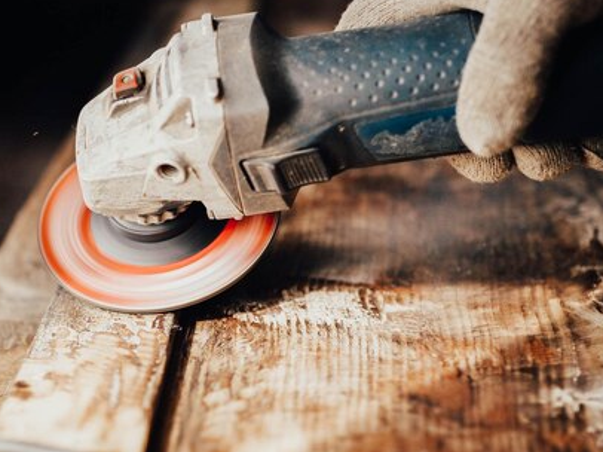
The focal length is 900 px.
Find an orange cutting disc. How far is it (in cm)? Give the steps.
Position in the image: (138, 272)
Opposite edges: (40, 246), (251, 263)
Size in the image = sqrt((251 - 40)^2 + (263 - 246)^2) = 212 px
Real size ≈ 11.3 cm
Depth = focal length * real size / size in the image = 900 * 11.3 / 212 = 48.0 cm
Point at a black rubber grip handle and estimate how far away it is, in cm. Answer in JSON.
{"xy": [424, 86], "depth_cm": 40.5}
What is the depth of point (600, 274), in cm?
47.7
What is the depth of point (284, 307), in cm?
47.4
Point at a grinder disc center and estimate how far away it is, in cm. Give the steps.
Position in the image: (155, 237)
Opposite edges: (95, 241), (220, 232)
Size in the image = sqrt((220 - 95)^2 + (241 - 232)^2) = 125 px
Real size ≈ 6.8 cm
Depth = focal length * real size / size in the image = 900 * 6.8 / 125 = 49.0 cm
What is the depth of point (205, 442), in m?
0.404
